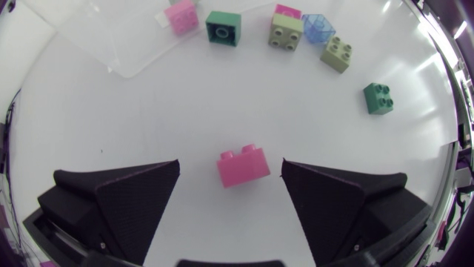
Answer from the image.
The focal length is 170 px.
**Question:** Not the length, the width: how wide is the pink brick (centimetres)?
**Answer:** ~1.9cm

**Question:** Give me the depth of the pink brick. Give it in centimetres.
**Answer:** ~10.5cm

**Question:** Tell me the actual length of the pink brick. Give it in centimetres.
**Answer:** ~3.2cm

